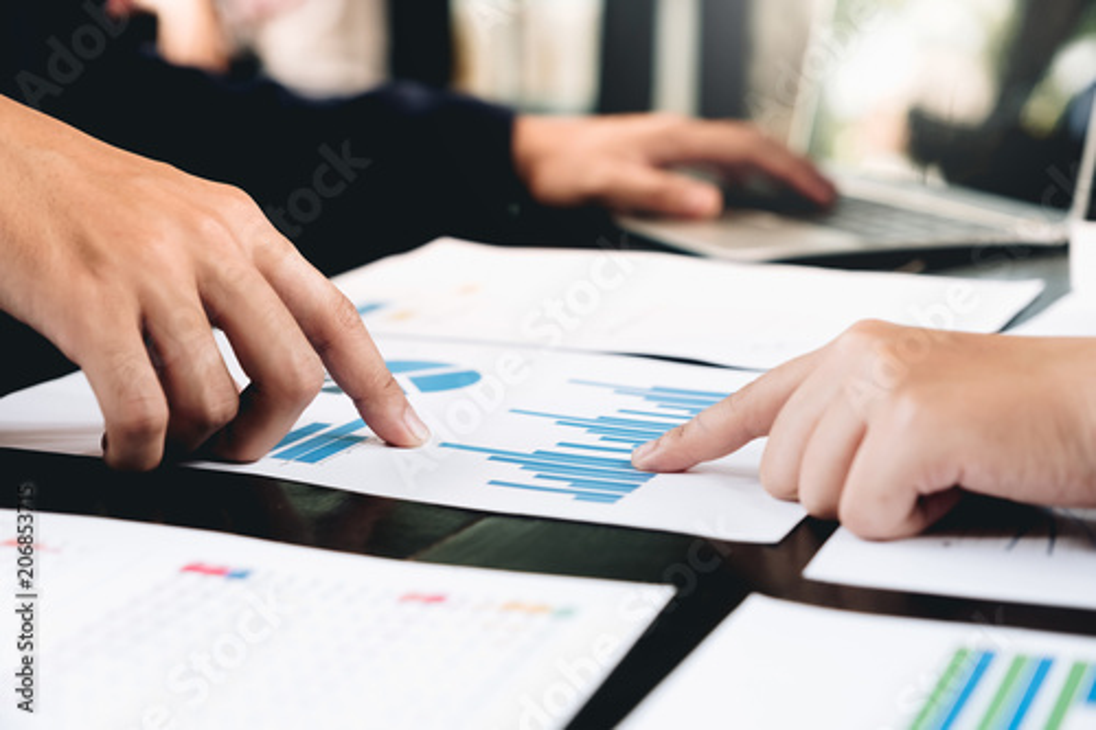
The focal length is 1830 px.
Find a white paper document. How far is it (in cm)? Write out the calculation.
Position in the image: (658, 299)
Endpoints: (336, 279), (1026, 305)
Span in the image = sqrt((1026 - 336)**2 + (305 - 279)**2) = 690 px
True span ~ 29.7 cm
Depth = focal length * true span / span in the image = 1830 * 29.7 / 690 = 78.8 cm
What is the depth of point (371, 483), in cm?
57.6
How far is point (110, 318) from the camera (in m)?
0.563
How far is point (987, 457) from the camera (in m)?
0.519
